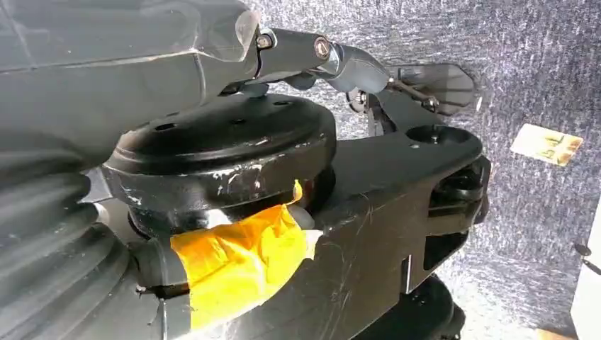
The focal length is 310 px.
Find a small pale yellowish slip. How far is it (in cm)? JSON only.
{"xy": [546, 144], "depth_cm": 56.0}
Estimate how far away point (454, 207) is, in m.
0.218
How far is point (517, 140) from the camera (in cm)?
57.7
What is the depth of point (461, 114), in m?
0.596
